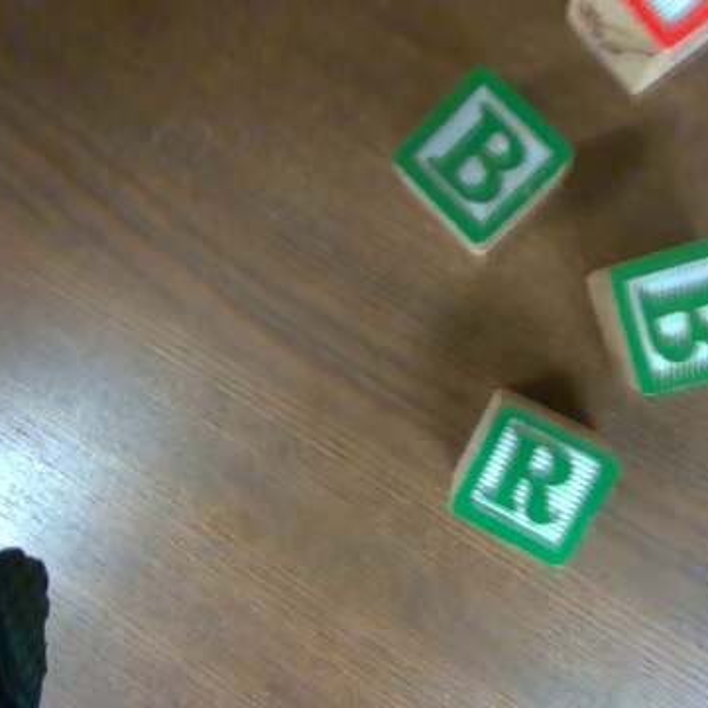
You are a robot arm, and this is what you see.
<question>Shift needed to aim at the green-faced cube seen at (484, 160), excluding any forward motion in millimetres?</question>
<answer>29 right and 48 up</answer>
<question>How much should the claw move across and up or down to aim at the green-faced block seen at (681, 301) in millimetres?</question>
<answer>71 right and 21 up</answer>
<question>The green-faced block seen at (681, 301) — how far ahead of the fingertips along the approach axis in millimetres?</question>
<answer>59</answer>
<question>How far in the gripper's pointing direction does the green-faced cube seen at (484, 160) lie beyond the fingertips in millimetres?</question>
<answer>79</answer>
